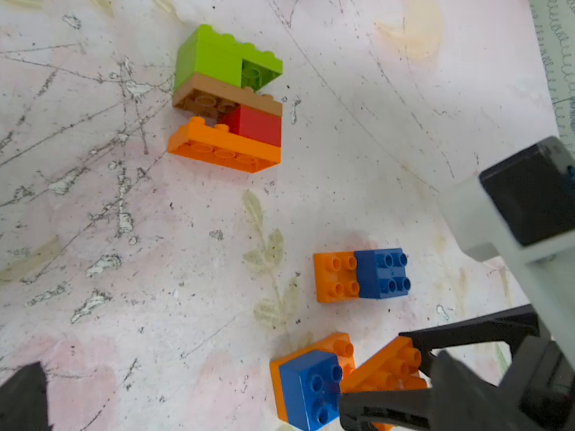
1. distance from camera to pixel (573, 337)?
16.2 centimetres
2. Say whether pixel (183, 167) sits closer to the lens than pixel (311, 98) does. Write 1 for yes and 0 for no.
1
3. From the camera, how far is pixel (260, 178)?
27.5 centimetres
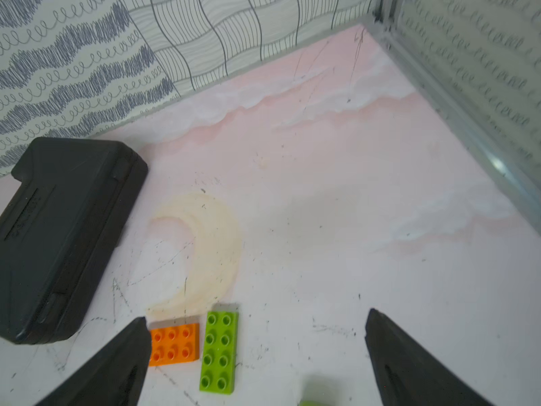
4. distance from camera to pixel (253, 259)?
25.9 centimetres
5. Say whether pixel (43, 225) sits closer to the lens than pixel (45, 144) does. Write 1 for yes and 0 for no.
1
6. From the camera, how far is pixel (335, 42)?
37.4 centimetres
